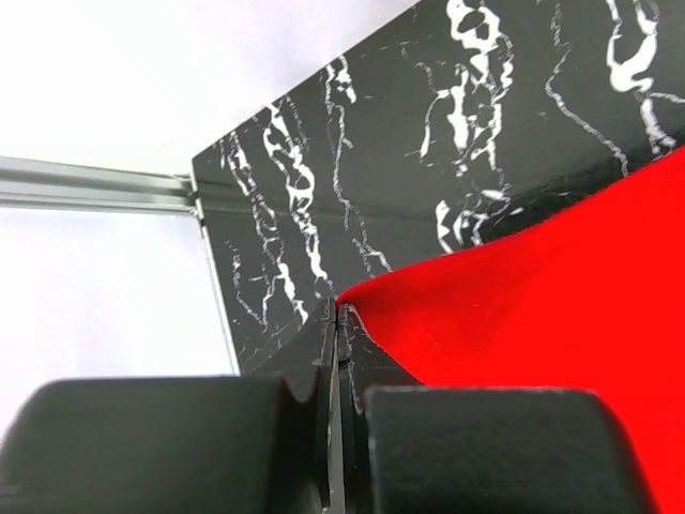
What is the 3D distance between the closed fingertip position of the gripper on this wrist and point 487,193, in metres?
0.143

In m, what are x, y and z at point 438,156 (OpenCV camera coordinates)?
(0.059, -0.066, 0.263)

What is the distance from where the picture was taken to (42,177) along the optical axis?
32.6 cm

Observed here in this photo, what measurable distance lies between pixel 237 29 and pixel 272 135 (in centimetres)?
9.9

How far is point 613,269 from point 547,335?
0.046 m

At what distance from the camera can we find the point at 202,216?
0.399 m

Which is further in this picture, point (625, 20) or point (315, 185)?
point (315, 185)

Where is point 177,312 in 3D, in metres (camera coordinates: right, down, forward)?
(-0.163, 0.050, 0.407)

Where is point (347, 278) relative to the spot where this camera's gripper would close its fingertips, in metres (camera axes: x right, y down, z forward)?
(0.004, -0.006, 0.156)

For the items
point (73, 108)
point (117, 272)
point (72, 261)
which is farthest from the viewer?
point (117, 272)

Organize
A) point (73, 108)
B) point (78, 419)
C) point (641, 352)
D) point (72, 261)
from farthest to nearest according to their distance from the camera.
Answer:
point (72, 261)
point (73, 108)
point (641, 352)
point (78, 419)

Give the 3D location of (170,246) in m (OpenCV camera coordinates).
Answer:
(-0.175, -0.014, 0.421)

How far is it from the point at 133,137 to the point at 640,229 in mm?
351

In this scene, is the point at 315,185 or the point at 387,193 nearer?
the point at 387,193

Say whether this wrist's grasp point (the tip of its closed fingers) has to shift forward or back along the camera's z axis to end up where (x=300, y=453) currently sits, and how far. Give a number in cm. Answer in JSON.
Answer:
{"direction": "back", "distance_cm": 9.9}

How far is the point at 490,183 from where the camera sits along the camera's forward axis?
0.245 meters

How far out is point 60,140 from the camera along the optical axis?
310 mm

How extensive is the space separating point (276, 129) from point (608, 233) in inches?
9.68

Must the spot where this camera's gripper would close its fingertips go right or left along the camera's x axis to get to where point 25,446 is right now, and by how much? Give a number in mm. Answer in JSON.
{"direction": "left", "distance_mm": 22}

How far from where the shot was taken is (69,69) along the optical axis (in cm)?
24.0

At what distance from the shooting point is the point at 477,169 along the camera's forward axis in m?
0.249

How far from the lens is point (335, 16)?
26.0cm

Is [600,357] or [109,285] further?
[109,285]

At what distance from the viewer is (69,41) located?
22.1cm

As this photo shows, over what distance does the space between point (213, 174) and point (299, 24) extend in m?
0.170

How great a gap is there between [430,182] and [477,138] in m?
0.038

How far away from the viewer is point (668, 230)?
7.61 inches
